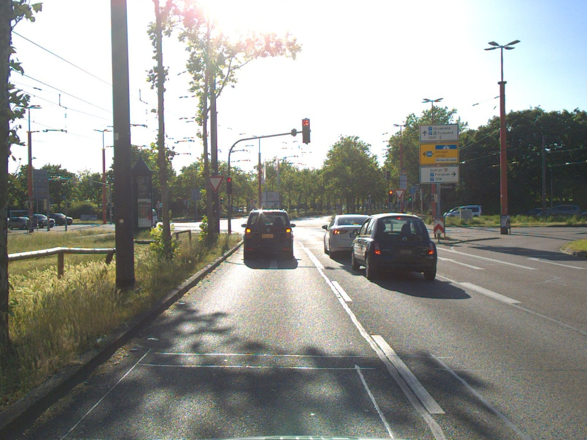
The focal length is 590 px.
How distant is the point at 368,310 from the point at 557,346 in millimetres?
3082

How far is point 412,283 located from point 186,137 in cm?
2814

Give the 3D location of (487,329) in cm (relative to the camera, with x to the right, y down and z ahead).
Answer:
(262, 141, 806)

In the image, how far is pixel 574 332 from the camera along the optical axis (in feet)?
26.2

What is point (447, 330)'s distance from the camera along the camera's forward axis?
7.96 meters

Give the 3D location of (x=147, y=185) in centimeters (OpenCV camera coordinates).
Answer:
(-1033, -233, 4157)

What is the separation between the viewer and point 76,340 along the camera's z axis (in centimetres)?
584

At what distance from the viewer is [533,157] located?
74845 millimetres

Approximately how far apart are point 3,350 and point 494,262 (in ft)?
53.4

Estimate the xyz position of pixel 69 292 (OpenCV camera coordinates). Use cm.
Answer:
(-284, 88, 745)

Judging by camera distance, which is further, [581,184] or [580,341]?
[581,184]

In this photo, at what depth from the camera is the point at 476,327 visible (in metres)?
8.25

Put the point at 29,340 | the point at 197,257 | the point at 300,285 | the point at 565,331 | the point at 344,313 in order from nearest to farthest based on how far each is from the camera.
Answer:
the point at 29,340 → the point at 565,331 → the point at 344,313 → the point at 300,285 → the point at 197,257

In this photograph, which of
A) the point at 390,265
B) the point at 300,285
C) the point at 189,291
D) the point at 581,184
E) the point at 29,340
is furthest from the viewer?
the point at 581,184

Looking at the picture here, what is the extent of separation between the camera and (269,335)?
7.52 m

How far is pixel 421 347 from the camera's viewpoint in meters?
6.95

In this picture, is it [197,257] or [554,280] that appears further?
[197,257]

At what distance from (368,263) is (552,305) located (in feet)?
16.4

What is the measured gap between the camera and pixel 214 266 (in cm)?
1611

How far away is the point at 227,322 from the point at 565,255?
16.8 metres

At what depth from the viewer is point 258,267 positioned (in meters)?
16.8

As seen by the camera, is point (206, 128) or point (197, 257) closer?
point (197, 257)

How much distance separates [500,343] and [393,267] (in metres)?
6.63
